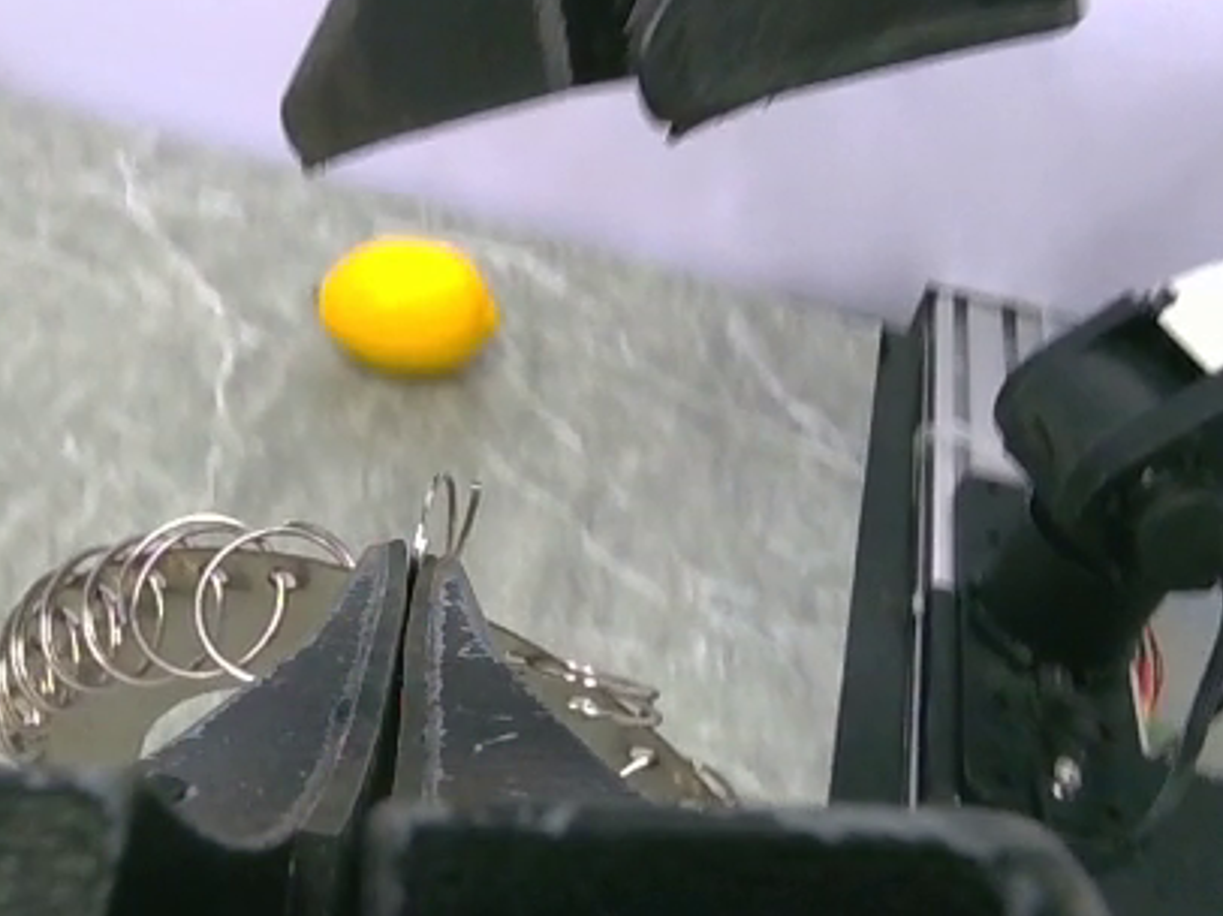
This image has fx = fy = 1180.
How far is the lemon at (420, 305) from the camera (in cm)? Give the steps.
True size ≈ 8.7 cm
Opposite edges: (320, 305), (495, 305)
Apparent size = 495 − 320 = 175 px
Distance = focal length × true size ÷ apparent size = 1180 × 8.7 ÷ 175 = 58.7 cm
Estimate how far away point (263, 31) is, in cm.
77.6
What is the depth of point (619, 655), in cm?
47.9
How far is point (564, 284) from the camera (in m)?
0.698
